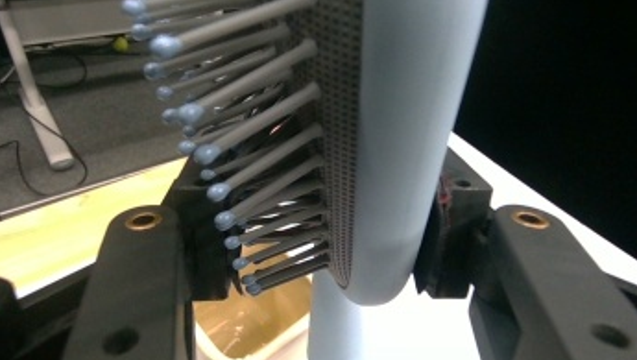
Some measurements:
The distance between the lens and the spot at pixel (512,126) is 78cm.
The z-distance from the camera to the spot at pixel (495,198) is 51cm.
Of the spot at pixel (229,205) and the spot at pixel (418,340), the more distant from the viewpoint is the spot at pixel (418,340).
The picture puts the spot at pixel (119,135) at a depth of 143cm.
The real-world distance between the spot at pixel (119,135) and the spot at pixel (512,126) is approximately 128cm.
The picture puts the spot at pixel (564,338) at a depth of 6cm.
